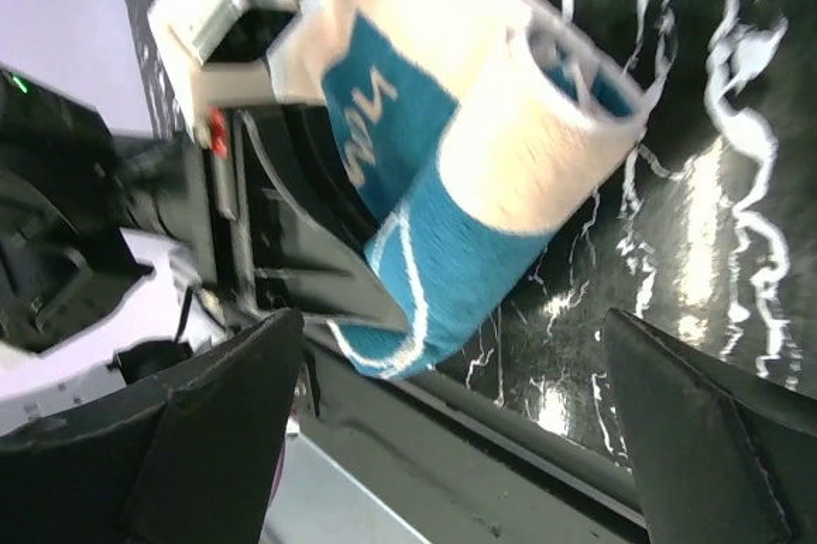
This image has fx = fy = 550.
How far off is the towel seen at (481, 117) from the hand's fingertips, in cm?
8.0 cm.

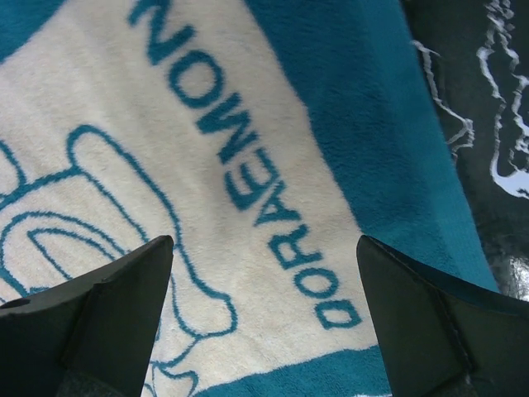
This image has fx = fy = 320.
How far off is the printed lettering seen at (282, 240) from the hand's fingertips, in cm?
3.7 cm.

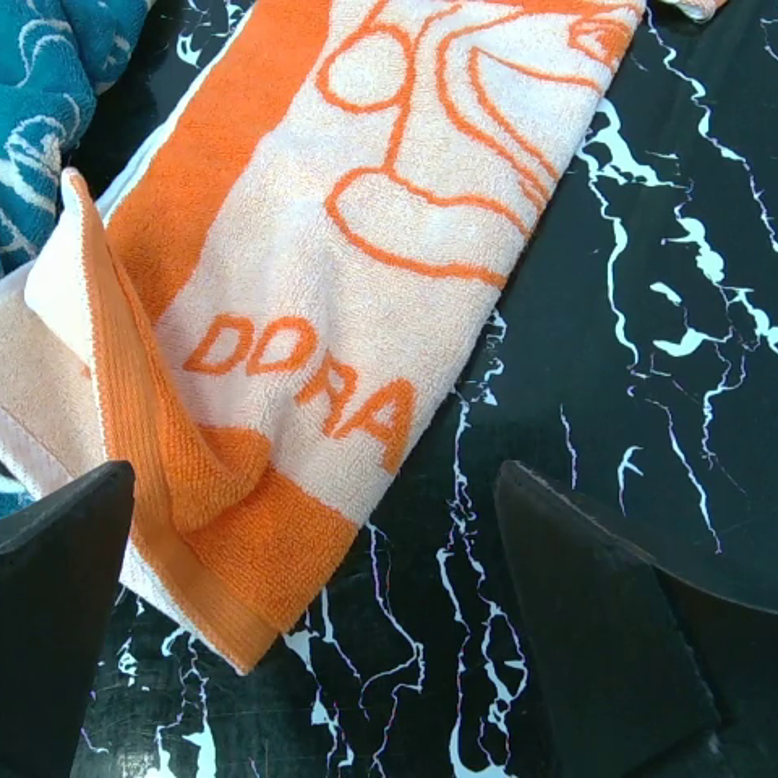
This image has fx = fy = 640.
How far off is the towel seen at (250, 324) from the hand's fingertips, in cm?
9.3 cm.

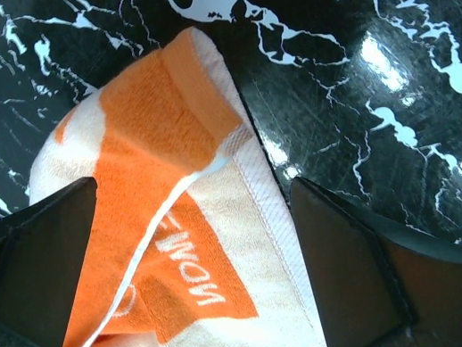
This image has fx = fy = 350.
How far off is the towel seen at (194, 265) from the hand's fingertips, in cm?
13.4 cm.

